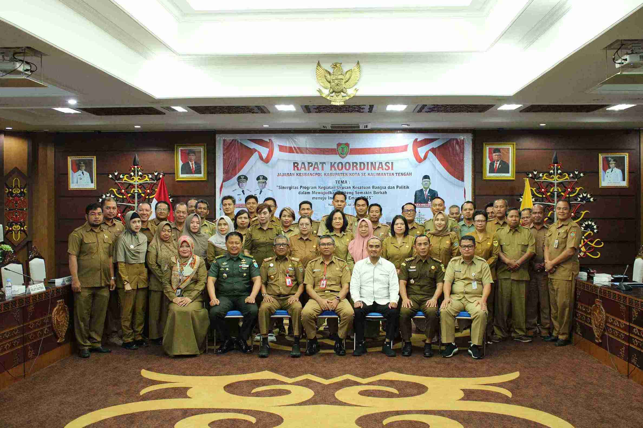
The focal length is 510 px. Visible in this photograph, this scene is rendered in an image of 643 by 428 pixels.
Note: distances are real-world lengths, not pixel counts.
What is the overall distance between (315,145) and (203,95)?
2.68 m

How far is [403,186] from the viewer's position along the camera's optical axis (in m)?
8.70

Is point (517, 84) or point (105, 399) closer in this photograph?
point (105, 399)

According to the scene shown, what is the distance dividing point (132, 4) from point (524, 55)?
428 cm

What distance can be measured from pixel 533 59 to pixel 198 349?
475cm

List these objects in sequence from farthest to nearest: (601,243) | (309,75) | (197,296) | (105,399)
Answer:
(601,243)
(309,75)
(197,296)
(105,399)

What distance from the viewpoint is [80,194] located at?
358 inches

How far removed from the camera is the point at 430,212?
8.67m

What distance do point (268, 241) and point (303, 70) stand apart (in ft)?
7.20

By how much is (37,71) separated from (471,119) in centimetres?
599

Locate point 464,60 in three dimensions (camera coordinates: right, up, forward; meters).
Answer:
(1.77, 1.90, 6.29)

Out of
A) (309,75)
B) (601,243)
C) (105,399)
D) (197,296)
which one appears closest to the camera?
(105,399)

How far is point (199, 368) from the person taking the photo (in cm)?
475

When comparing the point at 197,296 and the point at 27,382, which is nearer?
the point at 27,382

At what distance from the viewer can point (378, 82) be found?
6367 mm

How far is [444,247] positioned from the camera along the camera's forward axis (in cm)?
590

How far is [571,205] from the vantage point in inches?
328

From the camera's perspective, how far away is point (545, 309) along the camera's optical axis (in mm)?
5953

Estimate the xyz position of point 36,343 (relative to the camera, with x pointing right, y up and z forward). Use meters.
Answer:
(-2.65, -1.20, 4.72)

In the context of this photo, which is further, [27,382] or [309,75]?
[309,75]

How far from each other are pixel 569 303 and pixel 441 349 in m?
1.52

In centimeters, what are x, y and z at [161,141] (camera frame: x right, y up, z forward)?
(-282, 128, 895)

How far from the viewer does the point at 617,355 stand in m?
4.66
